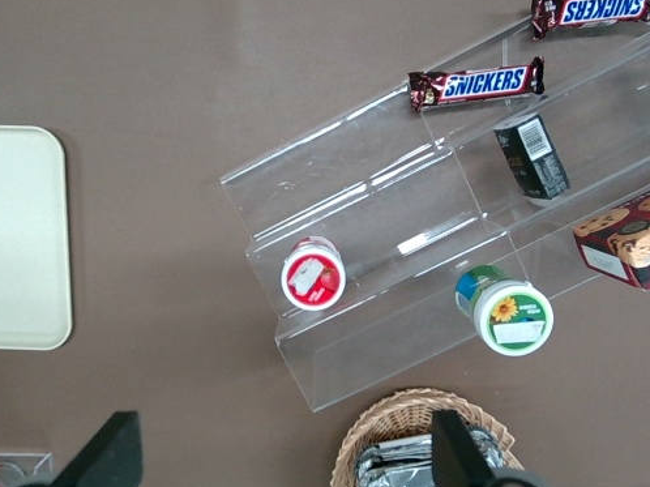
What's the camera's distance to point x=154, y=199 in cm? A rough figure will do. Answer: About 58 cm
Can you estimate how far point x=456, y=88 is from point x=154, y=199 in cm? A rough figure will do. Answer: About 34 cm
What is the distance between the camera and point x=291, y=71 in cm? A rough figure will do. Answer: About 55 cm
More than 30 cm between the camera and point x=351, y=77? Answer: Yes
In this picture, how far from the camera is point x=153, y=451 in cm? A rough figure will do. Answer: About 63 cm
